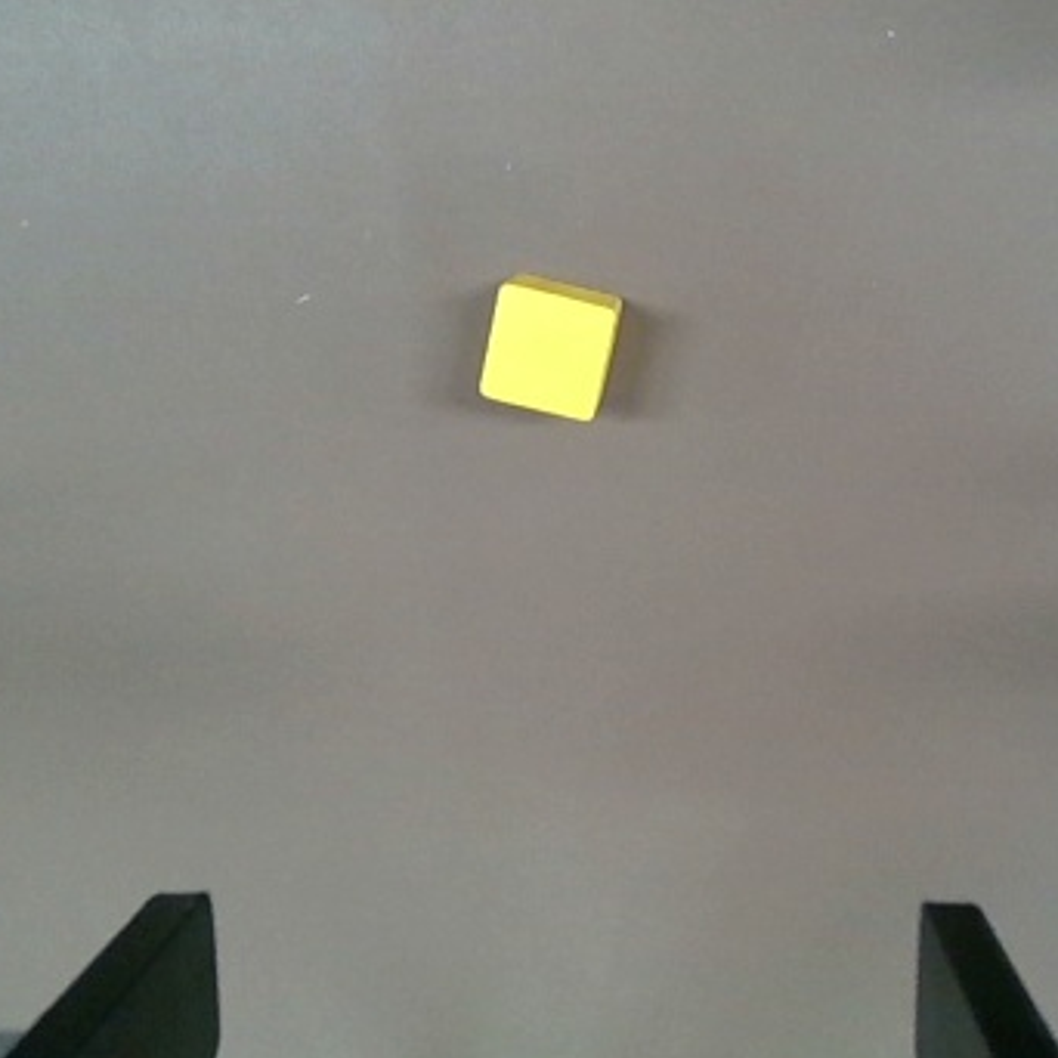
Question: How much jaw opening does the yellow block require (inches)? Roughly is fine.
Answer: 2 inches

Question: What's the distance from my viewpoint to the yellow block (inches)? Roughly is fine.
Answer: 20 inches

